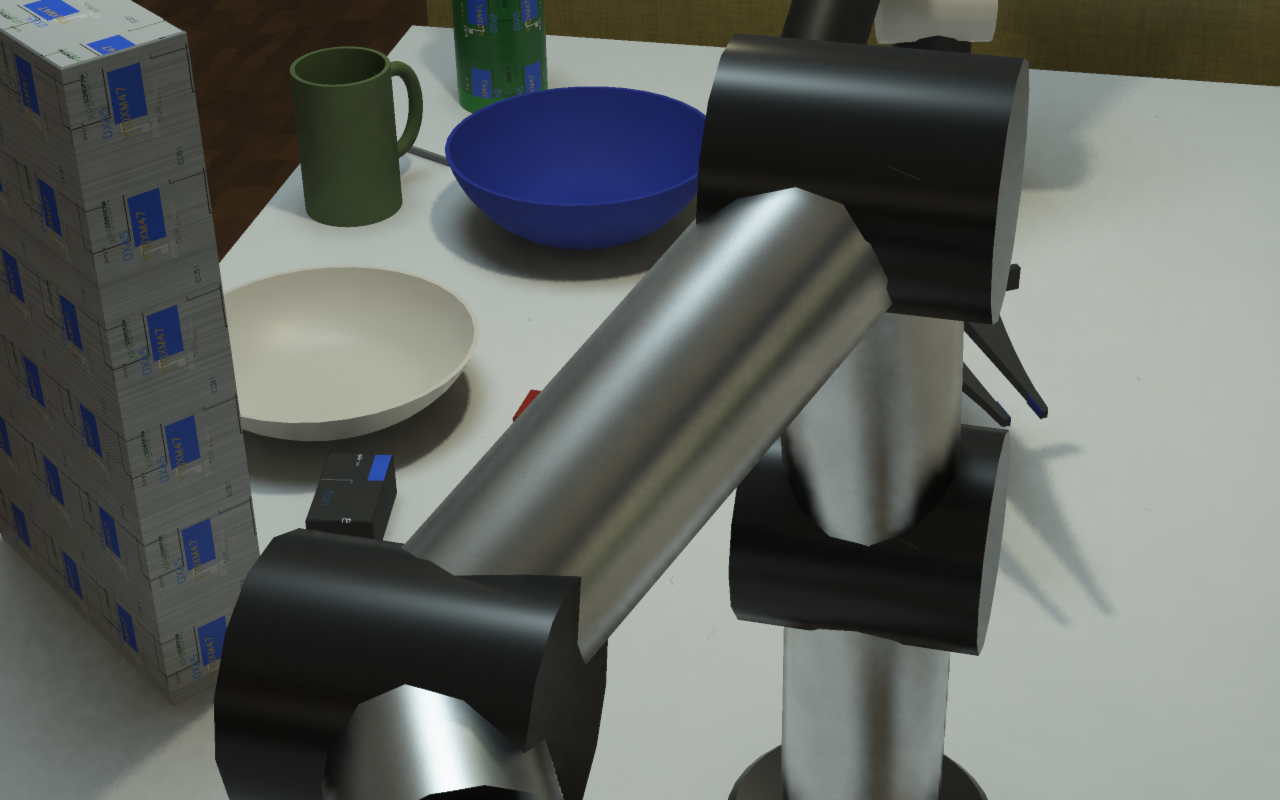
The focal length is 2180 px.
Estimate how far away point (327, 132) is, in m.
1.43
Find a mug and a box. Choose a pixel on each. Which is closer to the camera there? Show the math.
Mug: at (351, 133), depth ≈ 142.8 cm
Box: at (354, 496), depth ≈ 114.7 cm
Compare the depths: 114.7 < 142.8
Closer: box
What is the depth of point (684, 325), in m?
0.66
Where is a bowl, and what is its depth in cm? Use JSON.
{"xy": [579, 163], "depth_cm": 150.7}
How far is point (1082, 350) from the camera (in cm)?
130.8
